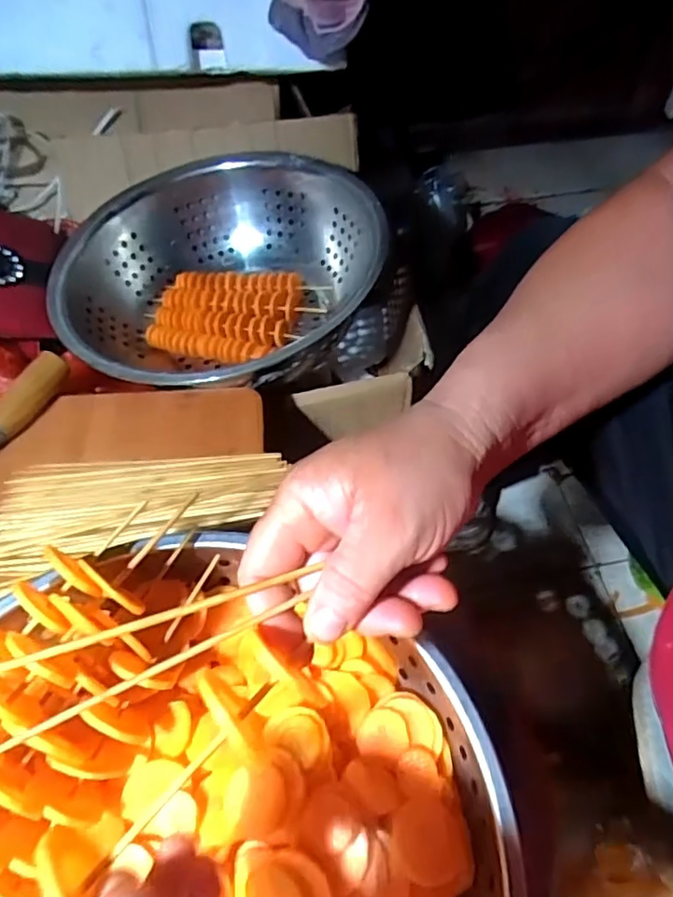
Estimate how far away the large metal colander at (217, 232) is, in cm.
68.4
